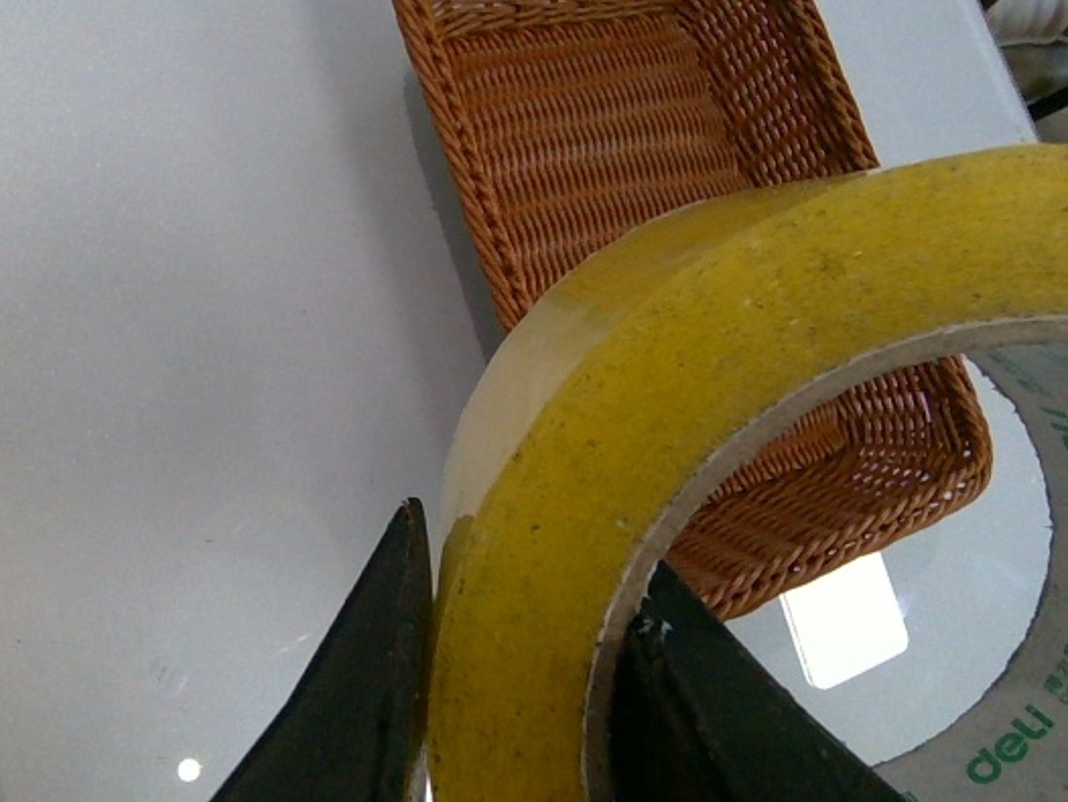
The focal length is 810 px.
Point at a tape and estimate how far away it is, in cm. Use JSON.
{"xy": [591, 429], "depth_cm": 7.3}
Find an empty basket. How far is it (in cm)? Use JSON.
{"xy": [591, 84], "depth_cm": 44.3}
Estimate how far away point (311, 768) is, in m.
0.060
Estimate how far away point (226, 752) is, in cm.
30.9
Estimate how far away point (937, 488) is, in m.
0.385
